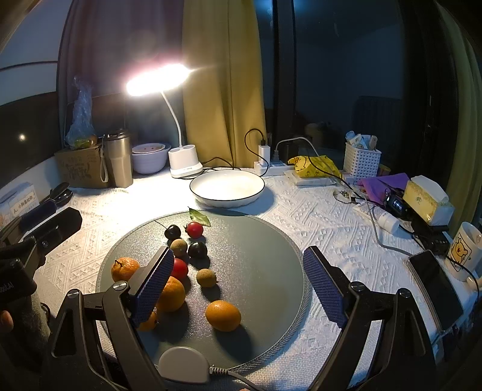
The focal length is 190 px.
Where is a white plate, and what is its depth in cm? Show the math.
Location: (223, 188)
Edges: (190, 188), (263, 188)
Span in pixels = 263 - 190 = 73 px
Physical span ~ 17.3 cm
Depth = focal length * physical span / span in pixels = 190 * 17.3 / 73 = 45.0 cm
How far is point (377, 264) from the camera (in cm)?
22.3
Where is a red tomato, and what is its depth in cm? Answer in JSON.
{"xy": [179, 270], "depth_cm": 21.4}
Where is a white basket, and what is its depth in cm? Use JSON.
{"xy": [360, 163], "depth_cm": 45.3}
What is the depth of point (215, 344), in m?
0.146
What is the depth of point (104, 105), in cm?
47.5
